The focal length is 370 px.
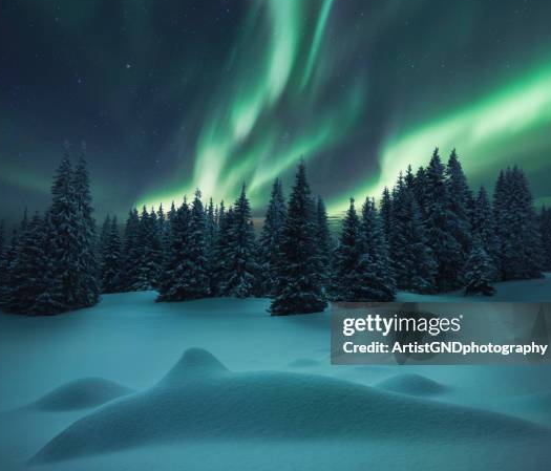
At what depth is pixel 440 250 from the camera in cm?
3876

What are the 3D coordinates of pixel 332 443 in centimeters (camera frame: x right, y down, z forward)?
(61, 224, 397)

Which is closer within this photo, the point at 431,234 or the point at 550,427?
the point at 550,427

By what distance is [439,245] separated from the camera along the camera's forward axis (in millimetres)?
38733

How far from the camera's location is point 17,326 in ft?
66.5

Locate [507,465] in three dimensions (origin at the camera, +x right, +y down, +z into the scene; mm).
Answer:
(2215, 2197, 3537)

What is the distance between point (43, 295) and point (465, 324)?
1001 inches

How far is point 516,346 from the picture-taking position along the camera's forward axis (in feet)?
28.8

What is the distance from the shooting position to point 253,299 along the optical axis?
104 ft

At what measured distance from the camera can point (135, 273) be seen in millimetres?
46730

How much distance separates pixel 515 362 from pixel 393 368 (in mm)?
2738

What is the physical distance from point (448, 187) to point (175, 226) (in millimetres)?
29324

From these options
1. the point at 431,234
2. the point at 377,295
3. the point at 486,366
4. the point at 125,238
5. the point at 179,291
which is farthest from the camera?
the point at 125,238

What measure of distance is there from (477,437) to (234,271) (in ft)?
102

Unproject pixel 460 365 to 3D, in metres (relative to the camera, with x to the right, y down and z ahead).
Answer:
(4.46, 3.15, 8.98)

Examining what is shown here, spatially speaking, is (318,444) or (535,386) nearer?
(318,444)

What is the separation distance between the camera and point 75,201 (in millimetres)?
28553

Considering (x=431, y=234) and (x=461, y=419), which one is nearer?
(x=461, y=419)

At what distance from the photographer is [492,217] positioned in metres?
42.2

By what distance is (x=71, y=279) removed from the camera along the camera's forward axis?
1072 inches

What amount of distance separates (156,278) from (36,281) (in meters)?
18.9

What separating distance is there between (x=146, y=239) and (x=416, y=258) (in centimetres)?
3166

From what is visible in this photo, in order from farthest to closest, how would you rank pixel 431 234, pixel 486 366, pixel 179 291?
pixel 431 234, pixel 179 291, pixel 486 366
